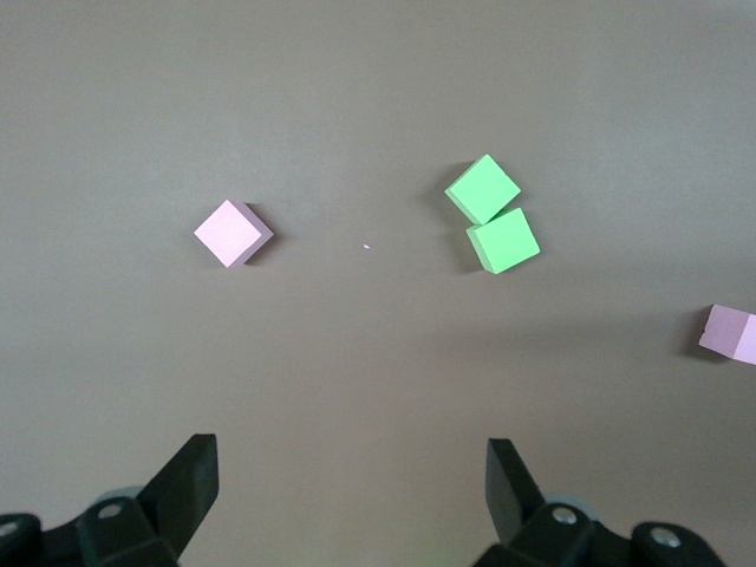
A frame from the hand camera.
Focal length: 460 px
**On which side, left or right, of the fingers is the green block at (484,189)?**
right

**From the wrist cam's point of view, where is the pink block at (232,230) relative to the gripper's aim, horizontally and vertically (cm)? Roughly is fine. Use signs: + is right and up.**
-17, 10

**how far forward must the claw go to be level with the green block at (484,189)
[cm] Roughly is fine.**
40

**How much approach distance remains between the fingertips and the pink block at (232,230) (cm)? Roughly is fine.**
39

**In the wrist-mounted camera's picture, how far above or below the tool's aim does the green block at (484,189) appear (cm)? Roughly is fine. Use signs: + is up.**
15

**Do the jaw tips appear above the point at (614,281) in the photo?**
no

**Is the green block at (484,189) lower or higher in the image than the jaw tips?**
higher

